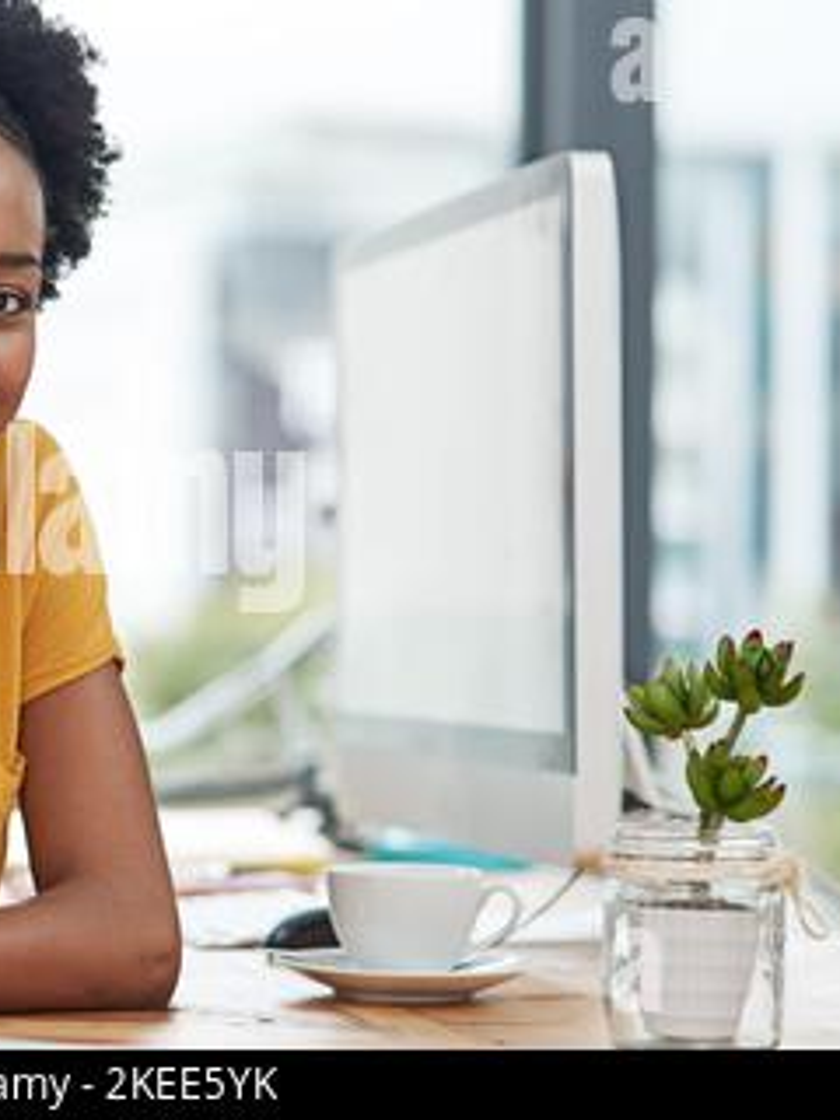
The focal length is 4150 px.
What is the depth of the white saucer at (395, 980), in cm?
239.3
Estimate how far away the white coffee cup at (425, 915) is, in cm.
241.3
